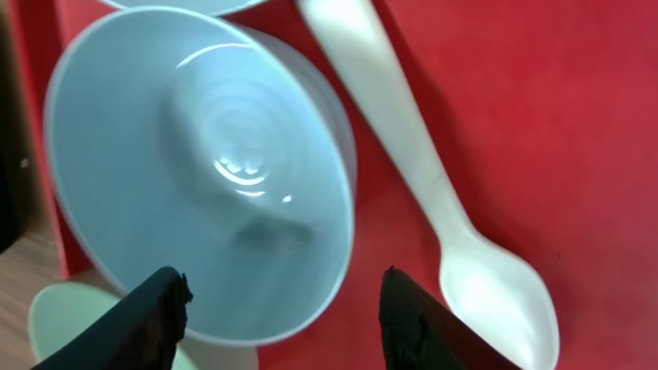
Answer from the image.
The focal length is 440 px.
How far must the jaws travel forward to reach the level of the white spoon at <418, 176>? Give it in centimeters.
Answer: ~5.5 centimeters
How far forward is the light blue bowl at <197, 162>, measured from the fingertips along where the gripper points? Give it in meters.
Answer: ~0.099 meters
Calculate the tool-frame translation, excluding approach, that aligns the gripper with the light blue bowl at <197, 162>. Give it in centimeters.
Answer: 3.7 centimeters to the left, 2.4 centimeters down
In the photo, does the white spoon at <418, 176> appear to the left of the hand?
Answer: no
